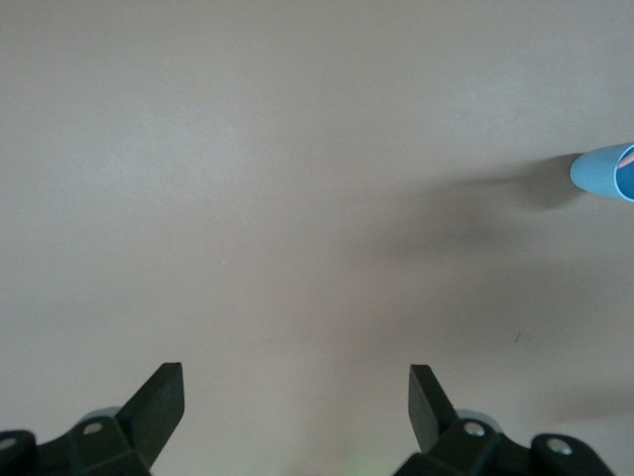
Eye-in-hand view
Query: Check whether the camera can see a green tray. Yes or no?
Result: no
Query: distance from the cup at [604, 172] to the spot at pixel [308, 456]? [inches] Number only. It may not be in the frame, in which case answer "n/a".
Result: 25.0
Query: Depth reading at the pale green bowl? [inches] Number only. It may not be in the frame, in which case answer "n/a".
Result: n/a
